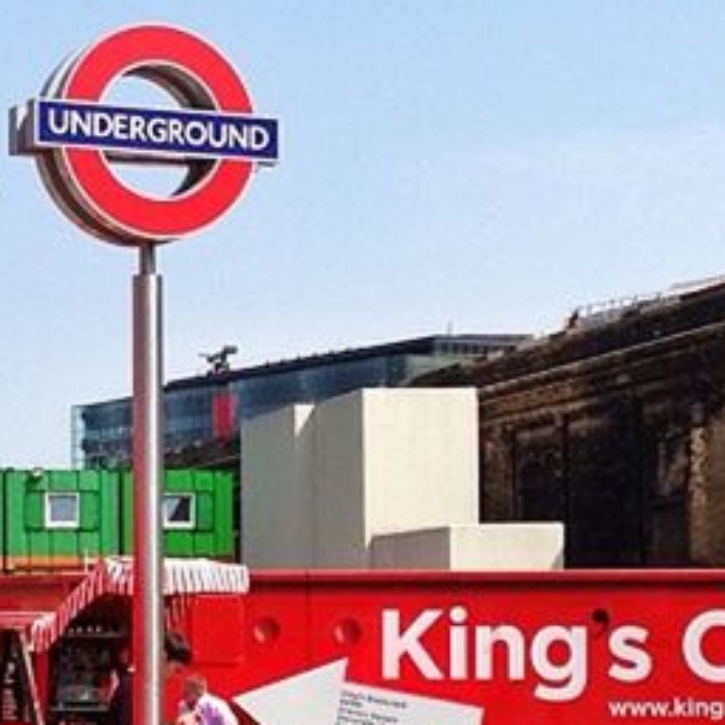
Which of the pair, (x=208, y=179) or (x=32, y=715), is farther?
(x=32, y=715)

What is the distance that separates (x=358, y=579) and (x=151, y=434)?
1824 centimetres

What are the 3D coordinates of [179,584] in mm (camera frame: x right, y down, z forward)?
(-1679, 2042, 25300)

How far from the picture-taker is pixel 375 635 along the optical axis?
3157 centimetres

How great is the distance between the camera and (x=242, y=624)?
29.7 metres

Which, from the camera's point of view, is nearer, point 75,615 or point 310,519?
point 75,615

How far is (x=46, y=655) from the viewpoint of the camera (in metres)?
25.9

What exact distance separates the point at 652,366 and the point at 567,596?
27895mm

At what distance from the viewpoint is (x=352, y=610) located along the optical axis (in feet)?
104

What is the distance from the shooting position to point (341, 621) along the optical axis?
3153cm

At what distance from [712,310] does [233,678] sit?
28832 millimetres

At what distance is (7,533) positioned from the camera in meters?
54.0

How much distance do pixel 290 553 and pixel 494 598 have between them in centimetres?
2533

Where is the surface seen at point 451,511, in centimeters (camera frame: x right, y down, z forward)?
(171, 285, 5288)

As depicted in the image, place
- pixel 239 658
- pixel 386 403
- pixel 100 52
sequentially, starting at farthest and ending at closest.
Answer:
pixel 386 403 → pixel 239 658 → pixel 100 52

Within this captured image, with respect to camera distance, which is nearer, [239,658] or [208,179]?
[208,179]

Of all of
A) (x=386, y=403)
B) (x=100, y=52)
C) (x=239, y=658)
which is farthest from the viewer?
(x=386, y=403)

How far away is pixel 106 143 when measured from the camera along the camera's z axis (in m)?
13.3

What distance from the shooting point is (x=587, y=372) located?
204 feet

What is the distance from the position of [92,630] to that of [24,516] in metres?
29.2

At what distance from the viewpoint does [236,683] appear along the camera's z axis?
3081 centimetres

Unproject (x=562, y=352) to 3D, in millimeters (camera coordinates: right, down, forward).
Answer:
(4625, -227, 63996)

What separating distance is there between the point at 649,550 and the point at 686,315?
514cm
